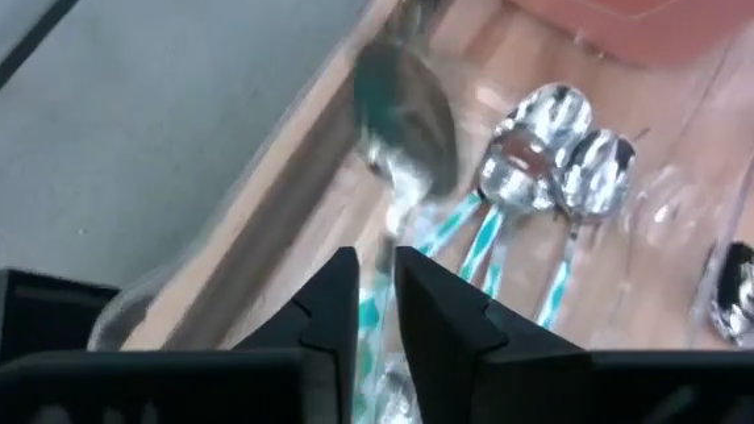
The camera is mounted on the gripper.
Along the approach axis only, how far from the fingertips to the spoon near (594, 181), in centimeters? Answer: 11.6
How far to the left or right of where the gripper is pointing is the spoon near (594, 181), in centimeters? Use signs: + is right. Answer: 12.5
